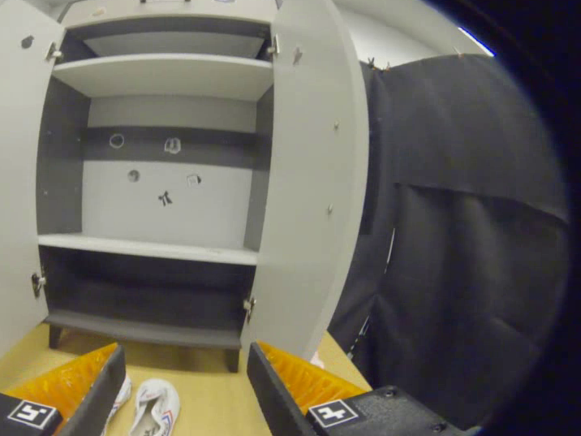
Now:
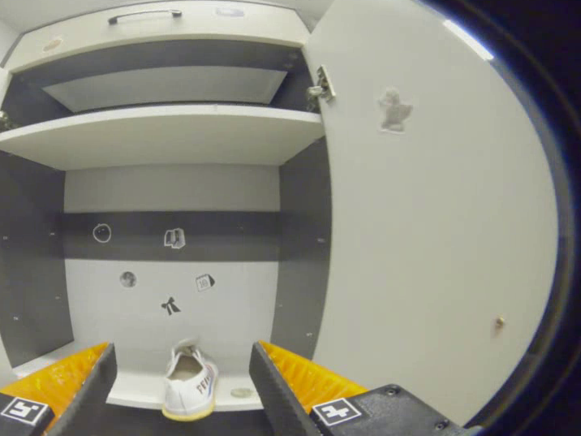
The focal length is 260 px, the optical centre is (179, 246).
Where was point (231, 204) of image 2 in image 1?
[217, 125]
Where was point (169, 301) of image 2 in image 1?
[164, 194]
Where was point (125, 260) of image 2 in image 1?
[132, 161]
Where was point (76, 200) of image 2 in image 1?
[97, 118]
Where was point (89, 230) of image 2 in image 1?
[107, 138]
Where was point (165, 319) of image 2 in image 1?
[160, 208]
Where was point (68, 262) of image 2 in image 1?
[86, 163]
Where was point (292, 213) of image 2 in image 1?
[263, 135]
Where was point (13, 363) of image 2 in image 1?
[39, 228]
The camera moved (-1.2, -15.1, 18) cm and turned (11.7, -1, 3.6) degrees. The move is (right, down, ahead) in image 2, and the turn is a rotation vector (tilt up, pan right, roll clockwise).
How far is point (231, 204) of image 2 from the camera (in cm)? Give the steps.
Same point in image 1: (217, 125)
Lens distortion: too large to triangulate
Depth ≈ 53.6 cm
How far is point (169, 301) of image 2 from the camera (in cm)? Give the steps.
Same point in image 1: (164, 194)
Lens distortion: too large to triangulate
Depth ≈ 56.2 cm
